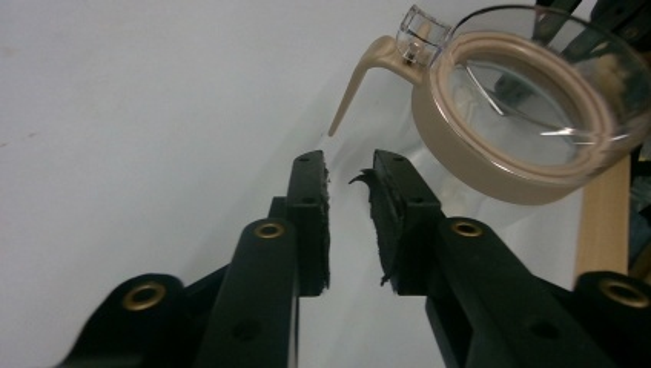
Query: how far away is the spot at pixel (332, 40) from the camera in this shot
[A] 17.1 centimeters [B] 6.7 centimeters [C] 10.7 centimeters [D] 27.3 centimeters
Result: D
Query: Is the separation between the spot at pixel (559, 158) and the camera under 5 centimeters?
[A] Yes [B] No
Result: B
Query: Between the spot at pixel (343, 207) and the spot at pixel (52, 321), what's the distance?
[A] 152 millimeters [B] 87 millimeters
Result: A
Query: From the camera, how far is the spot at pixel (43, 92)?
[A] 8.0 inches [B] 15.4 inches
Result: A
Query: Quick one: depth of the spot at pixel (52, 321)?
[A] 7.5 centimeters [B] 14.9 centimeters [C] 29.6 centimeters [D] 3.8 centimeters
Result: B
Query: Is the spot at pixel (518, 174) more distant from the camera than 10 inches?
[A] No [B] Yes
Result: A
